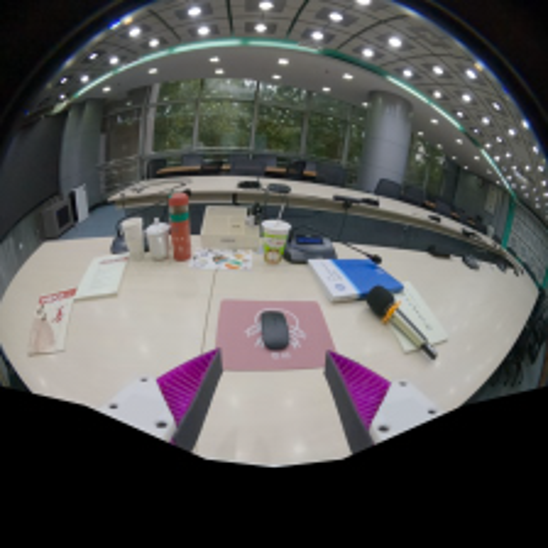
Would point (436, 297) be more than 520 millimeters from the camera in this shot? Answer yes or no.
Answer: Yes
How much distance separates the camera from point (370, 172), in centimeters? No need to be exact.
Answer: About 365 centimeters
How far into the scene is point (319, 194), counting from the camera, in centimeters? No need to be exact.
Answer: About 194 centimeters
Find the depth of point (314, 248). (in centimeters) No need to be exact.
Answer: About 79 centimeters
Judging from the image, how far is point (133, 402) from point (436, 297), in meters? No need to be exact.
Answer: About 0.93 meters
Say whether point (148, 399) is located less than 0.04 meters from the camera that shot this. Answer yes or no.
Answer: No
